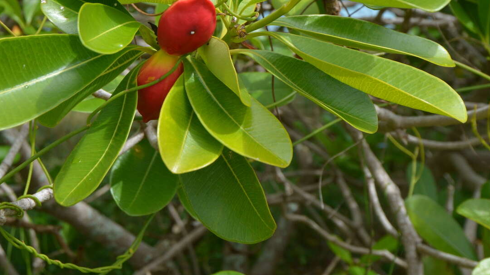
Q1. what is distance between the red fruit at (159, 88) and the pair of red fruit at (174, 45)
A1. ~2.8 cm

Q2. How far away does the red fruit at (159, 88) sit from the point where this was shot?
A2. ~40.8 cm

